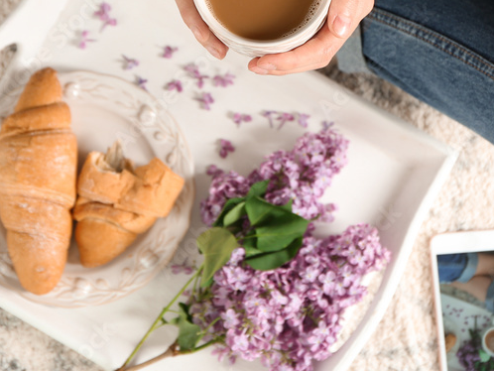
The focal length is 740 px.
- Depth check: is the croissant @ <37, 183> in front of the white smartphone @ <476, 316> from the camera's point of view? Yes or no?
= Yes
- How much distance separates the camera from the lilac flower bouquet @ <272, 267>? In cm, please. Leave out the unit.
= 56
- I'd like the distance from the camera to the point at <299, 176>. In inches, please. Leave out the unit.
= 23
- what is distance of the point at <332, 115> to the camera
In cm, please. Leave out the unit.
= 63
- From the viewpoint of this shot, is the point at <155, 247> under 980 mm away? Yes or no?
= Yes
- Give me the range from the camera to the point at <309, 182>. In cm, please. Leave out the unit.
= 60
